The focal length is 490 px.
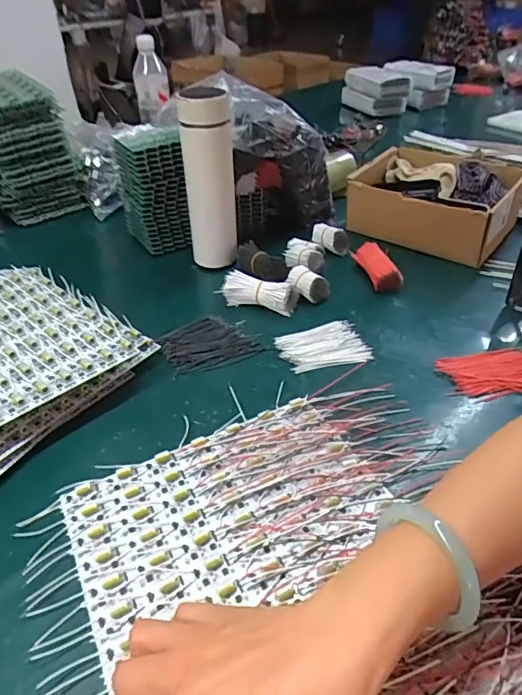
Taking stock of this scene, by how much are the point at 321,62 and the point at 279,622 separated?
8.555 ft

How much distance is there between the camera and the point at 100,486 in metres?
0.419

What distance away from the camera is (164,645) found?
26.6cm

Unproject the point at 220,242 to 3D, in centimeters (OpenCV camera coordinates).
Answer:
(-5.6, -14.4, 68.0)

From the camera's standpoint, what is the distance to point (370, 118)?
3.983 feet

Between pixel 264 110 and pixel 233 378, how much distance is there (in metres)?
0.365

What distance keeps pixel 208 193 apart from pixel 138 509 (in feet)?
1.301

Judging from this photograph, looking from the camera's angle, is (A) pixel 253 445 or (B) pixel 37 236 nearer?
(A) pixel 253 445

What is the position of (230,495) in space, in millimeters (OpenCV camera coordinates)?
(-25, 122, 408)

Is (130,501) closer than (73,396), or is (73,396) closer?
(130,501)

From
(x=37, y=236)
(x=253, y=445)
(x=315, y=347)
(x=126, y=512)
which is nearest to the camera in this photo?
(x=126, y=512)

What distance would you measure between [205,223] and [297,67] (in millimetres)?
2190

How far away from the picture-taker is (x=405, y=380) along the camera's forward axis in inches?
20.35

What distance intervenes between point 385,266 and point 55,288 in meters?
0.405

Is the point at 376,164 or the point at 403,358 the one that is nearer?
the point at 403,358

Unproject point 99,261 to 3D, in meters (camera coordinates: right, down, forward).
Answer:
(-0.284, -0.152, 0.869)

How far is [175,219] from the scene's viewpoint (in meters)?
0.712

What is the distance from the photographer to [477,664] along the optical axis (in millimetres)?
304

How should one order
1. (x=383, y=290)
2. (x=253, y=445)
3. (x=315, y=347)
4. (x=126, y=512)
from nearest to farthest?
(x=126, y=512), (x=253, y=445), (x=315, y=347), (x=383, y=290)

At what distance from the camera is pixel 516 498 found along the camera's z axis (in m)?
0.298

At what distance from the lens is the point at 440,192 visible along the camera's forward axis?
0.717 m

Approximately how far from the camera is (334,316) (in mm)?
604

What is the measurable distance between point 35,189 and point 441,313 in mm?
644
